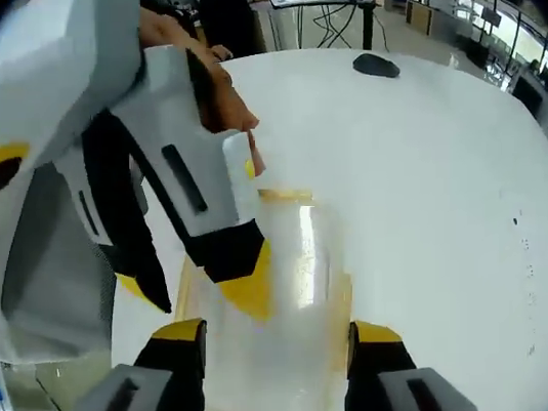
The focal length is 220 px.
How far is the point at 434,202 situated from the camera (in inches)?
8.28

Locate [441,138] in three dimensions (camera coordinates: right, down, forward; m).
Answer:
(0.266, -0.110, 0.254)

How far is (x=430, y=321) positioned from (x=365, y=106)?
0.319 meters

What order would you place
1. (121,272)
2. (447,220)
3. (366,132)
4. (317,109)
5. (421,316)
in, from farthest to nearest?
(317,109) > (366,132) > (447,220) > (421,316) > (121,272)

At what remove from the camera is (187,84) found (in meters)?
0.054

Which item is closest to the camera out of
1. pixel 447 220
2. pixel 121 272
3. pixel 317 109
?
pixel 121 272

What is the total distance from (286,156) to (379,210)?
134 millimetres

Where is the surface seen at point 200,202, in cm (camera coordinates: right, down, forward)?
(-2.5, -0.1, 6.9)

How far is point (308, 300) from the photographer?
0.616ft

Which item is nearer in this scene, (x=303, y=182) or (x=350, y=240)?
(x=350, y=240)

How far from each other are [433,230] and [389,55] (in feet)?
1.602

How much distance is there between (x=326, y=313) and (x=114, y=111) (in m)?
0.210

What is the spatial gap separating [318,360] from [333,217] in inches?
5.75

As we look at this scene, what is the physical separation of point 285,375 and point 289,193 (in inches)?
7.66

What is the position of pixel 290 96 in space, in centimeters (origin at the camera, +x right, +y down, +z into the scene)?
(2.9, -19.0, 34.2)

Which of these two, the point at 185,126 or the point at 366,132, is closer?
the point at 185,126

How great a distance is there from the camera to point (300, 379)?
0.150 m

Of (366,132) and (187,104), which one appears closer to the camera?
(187,104)

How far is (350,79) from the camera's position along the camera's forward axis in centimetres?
35.2

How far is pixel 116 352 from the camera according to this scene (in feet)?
0.581

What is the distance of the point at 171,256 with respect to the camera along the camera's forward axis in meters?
0.233

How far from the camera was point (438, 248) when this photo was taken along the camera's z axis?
0.184 meters

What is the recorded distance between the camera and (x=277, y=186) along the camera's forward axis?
25.6 cm
